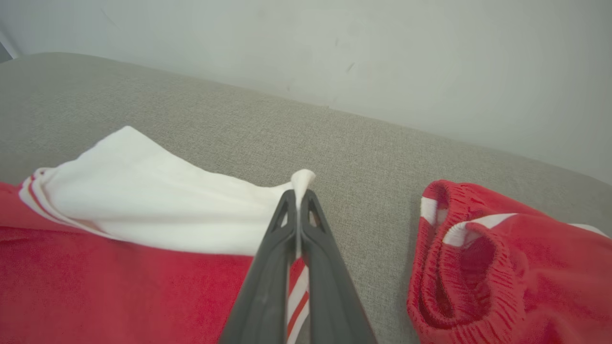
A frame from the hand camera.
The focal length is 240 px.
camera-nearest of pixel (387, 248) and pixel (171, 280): pixel (171, 280)
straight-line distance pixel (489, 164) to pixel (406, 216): 153 mm
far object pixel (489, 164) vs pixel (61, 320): pixel (489, 164)
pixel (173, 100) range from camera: 296 mm
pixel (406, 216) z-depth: 199 mm
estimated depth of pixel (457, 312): 122 mm
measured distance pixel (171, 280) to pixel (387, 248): 153 mm
